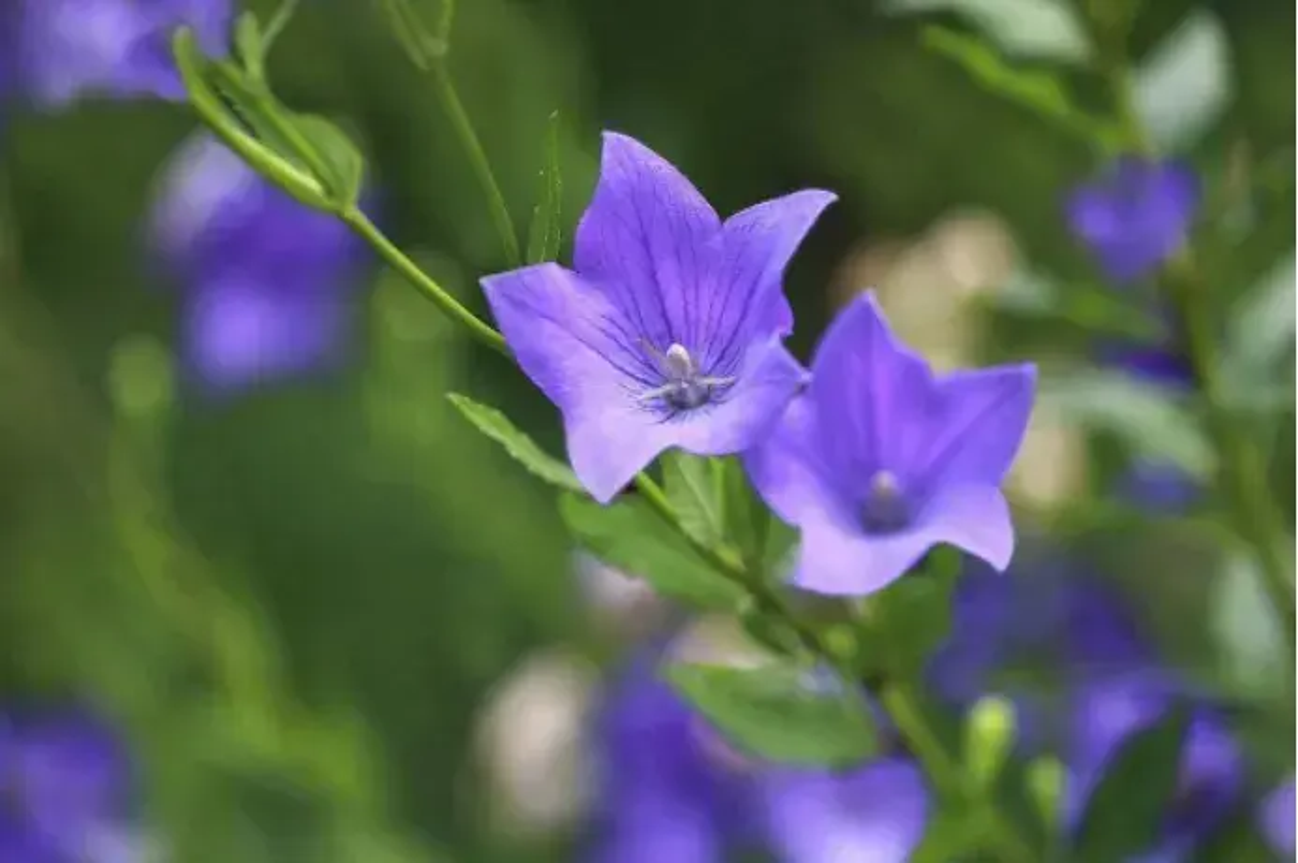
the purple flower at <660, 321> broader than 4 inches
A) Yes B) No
B) No
